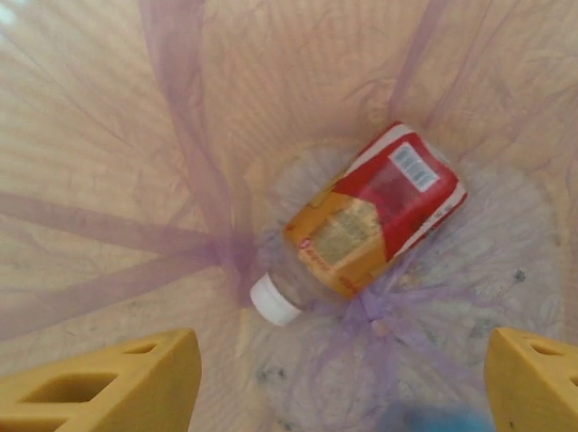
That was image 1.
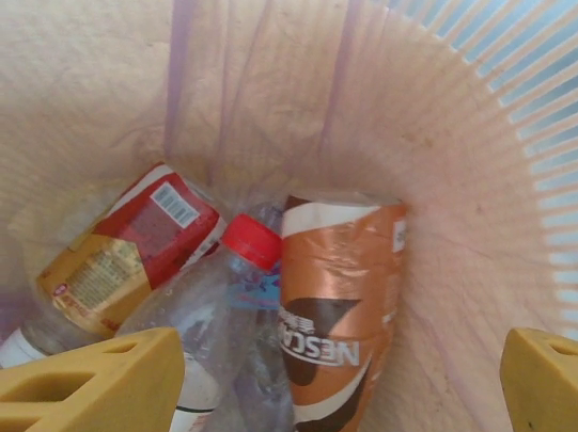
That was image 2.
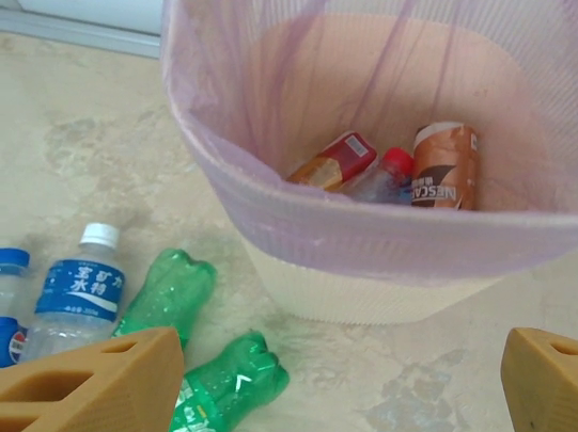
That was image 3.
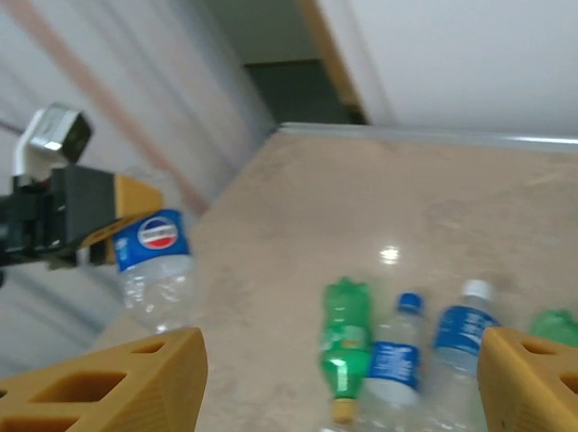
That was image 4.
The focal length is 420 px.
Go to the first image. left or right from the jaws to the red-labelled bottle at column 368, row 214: right
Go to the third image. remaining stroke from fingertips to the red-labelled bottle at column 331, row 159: 13.4 inches
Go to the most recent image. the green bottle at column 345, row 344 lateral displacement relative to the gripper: right 0.1 inches
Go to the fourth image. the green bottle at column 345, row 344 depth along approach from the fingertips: 10.5 inches
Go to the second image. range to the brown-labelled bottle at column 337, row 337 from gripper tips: 3.8 inches
